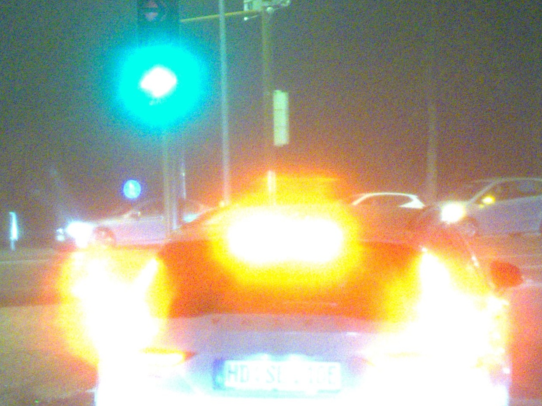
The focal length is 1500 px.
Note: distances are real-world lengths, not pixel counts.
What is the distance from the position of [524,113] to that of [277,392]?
5978 cm

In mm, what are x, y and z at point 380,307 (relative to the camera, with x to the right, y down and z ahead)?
(471, 446, 6431)

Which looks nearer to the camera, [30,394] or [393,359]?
[393,359]

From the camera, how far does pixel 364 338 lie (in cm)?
592

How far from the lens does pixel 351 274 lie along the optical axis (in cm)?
600

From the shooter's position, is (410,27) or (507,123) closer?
(410,27)

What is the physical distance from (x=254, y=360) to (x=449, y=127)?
47.0 meters

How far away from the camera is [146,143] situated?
169ft

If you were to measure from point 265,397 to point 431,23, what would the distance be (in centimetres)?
4679

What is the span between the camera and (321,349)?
592 cm

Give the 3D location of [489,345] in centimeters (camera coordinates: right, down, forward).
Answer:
(92, 60, 628)

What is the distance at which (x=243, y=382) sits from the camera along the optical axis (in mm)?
5974

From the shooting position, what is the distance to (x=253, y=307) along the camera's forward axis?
247 inches

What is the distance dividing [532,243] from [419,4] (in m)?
20.7

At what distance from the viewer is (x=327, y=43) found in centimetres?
6491

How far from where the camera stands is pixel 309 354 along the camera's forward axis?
5.95 metres

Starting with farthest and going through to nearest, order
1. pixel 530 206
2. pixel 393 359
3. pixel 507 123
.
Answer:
pixel 507 123 → pixel 530 206 → pixel 393 359

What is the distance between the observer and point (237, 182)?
1244 inches

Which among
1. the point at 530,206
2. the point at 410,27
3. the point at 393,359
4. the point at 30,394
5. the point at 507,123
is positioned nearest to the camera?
the point at 393,359

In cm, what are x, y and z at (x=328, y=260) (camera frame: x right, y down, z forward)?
(23, 23, 603)

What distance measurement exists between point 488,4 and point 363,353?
4830cm

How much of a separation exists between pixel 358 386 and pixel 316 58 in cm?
5771

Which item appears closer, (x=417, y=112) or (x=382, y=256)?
(x=382, y=256)
